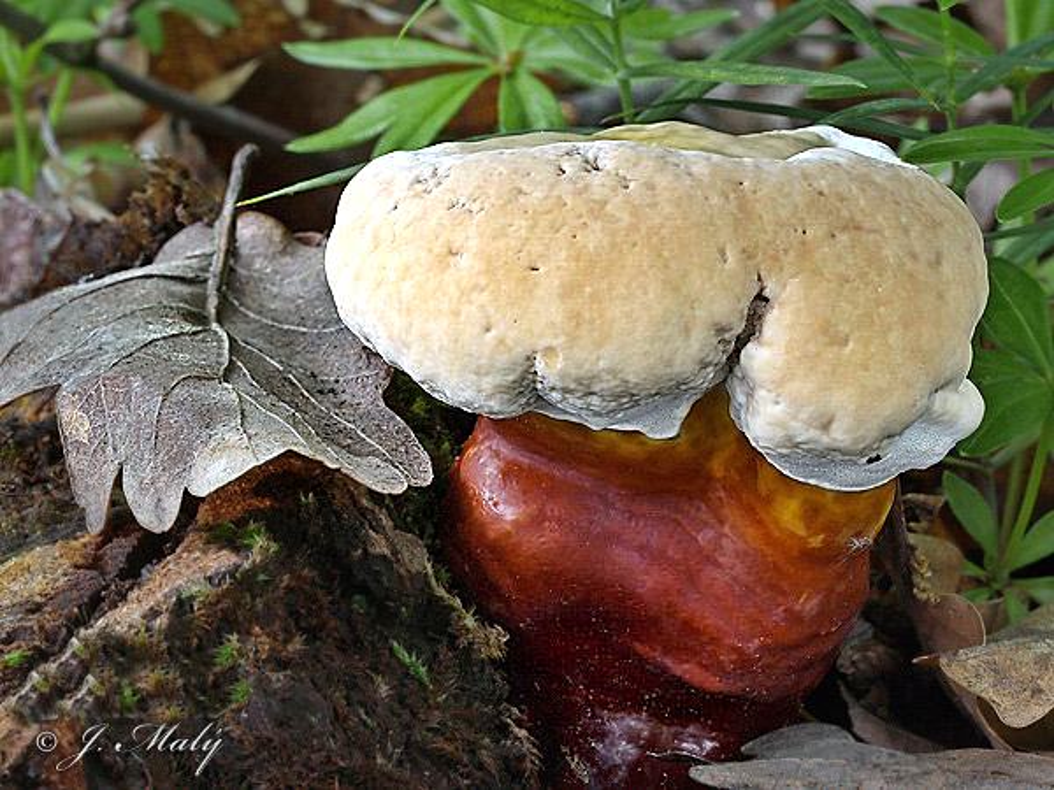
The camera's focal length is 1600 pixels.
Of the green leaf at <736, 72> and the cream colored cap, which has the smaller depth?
the cream colored cap
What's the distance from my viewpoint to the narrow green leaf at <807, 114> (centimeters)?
about 27.9 cm
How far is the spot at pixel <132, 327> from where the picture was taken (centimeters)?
about 26.5 cm
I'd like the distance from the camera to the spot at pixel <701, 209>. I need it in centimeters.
about 20.9 cm
